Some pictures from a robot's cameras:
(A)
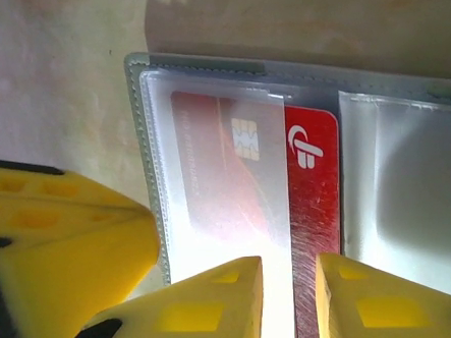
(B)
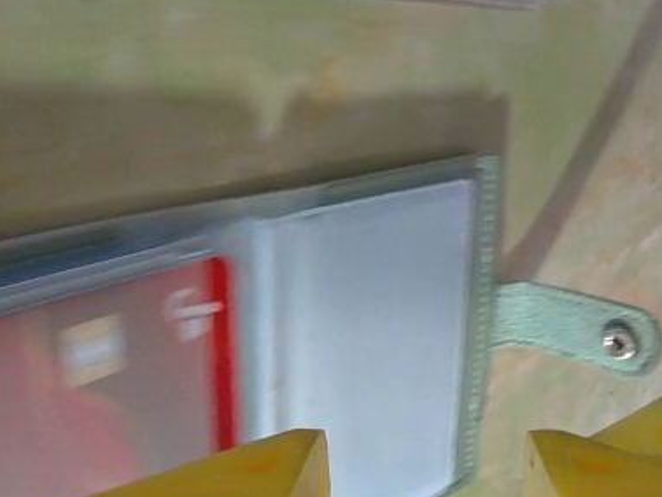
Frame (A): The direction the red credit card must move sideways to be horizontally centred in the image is left.
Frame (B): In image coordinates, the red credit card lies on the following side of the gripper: left.
